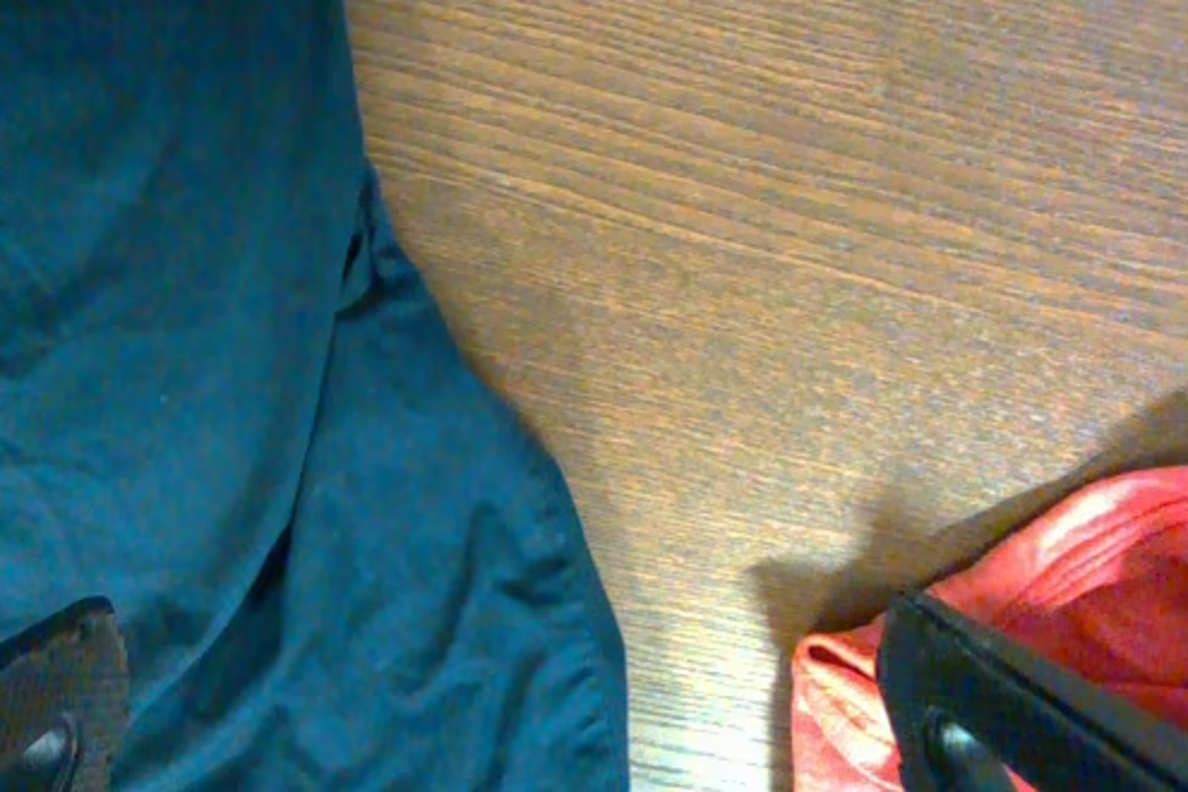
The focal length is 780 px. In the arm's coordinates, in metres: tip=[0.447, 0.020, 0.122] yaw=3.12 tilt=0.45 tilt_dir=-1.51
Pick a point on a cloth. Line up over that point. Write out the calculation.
Cloth: pixel (1126, 586)
Going straight down, the gripper lands at: (521, 487)
Gap right in the picture ≈ 0.169 m
Gap up in the picture ≈ -0.028 m
Picture right, in the arm's axes = (cos(yaw), sin(yaw)) = (cos(3.12), sin(3.12)) = (-1.000, 0.022)
Picture up, in the arm's axes = (-sin(yaw), cos(yaw)) = (-0.022, -1.000)
Move = gap right × picture right + gap up × picture up = 0.169 × (-1.000, 0.022) + (-0.028) × (-0.022, -1.000) = (-0.168, 0.032) m
New position = tip + move = (0.447, 0.020) + (-0.168, 0.032) = (0.279, 0.052) m
Distance to move = √((-0.168)² + 0.032²) = 0.171 m
Lined up to begin with (within 0.02 m)? 0.171 ≥ 0.02, so no
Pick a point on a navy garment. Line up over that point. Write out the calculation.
Navy garment: pixel (109, 385)
Going straight down, the gripper lands at: (521, 487)
Gap right in the picture ≈ -0.111 m
Gap up in the picture ≈ 0.027 m
Picture right, in the arm's axes = (cos(yaw), sin(yaw)) = (cos(3.12), sin(3.12)) = (-1.000, 0.022)
Picture up, in the arm's axes = (-sin(yaw), cos(yaw)) = (-0.022, -1.000)
Move = gap right × picture right + gap up × picture up = -0.111 × (-1.000, 0.022) + 0.027 × (-0.022, -1.000) = (0.110, -0.029) m
New position = tip + move = (0.447, 0.020) + (0.110, -0.029) = (0.557, -0.009) m
Distance to move = √(0.110² + (-0.029)²) = 0.114 m
Lined up to begin with (within 0.02 m)? 0.114 ≥ 0.02, so no
